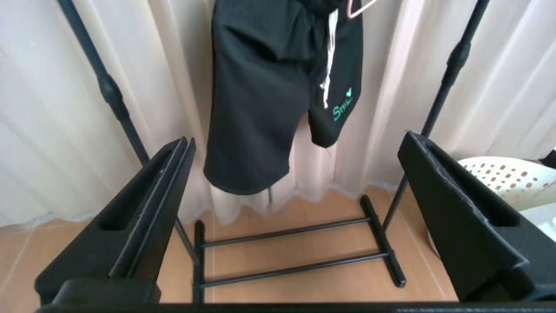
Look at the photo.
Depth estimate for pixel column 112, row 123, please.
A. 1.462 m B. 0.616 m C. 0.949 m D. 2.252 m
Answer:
C.
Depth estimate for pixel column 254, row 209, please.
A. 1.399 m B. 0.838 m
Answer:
A.
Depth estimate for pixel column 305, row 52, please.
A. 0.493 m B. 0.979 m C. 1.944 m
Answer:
A.
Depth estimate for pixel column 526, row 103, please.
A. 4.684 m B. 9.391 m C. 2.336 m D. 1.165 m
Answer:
D.
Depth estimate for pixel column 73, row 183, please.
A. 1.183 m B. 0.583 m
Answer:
A.
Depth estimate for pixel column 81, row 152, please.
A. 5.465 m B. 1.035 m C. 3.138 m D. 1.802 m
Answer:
B.
